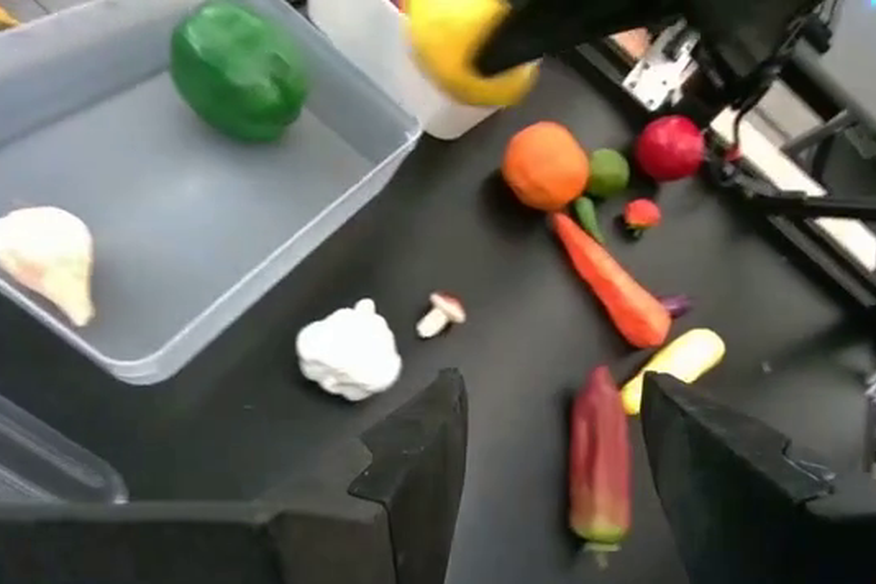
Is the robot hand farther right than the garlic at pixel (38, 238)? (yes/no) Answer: Yes
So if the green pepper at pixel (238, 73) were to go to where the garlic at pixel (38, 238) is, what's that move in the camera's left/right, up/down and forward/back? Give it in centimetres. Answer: Left 7.4 centimeters, down 11.5 centimeters and back 6.4 centimeters
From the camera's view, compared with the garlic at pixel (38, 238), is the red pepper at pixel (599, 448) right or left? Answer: Right
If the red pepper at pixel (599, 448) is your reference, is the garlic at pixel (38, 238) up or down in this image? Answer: Up
